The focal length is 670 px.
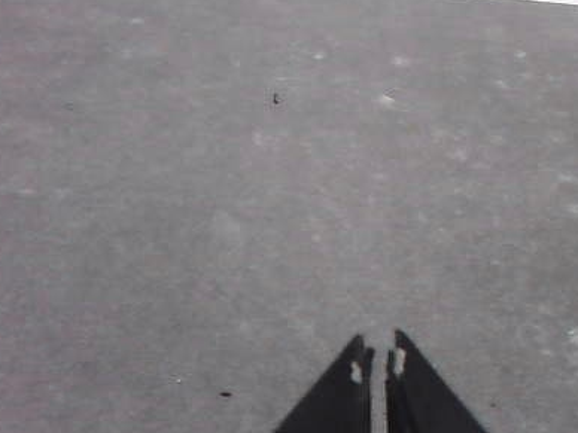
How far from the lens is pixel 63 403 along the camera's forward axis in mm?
256

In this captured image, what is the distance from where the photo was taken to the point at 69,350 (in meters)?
0.276

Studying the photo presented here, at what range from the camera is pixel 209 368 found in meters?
0.271

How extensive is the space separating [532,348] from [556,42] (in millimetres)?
409

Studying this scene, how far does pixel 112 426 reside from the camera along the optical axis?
0.815ft

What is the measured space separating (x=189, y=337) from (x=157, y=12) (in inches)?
14.95

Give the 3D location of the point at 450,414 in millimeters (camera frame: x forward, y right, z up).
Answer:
(94, 23, -28)

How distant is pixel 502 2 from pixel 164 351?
22.40 inches

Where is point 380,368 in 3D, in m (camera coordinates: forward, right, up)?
(0.111, 0.015, -0.025)

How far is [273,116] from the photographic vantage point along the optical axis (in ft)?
1.452

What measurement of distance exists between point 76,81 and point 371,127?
0.643 ft

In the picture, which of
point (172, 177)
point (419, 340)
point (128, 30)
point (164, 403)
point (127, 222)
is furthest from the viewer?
point (128, 30)

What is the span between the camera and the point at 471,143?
43.0 cm

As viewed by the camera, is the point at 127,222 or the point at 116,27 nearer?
the point at 127,222

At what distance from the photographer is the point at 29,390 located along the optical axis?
0.853ft

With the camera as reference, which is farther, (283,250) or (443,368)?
(283,250)

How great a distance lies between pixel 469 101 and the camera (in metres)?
0.482

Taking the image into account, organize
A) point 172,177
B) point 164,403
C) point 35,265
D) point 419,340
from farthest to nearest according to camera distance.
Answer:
point 172,177
point 35,265
point 419,340
point 164,403

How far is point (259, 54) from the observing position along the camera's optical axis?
1.728ft

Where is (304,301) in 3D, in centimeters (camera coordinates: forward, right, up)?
(30.2, 0.7, -3.8)

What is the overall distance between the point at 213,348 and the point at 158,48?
1.013 feet

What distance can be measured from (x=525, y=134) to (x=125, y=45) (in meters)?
0.300

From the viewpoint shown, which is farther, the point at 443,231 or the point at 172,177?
the point at 172,177
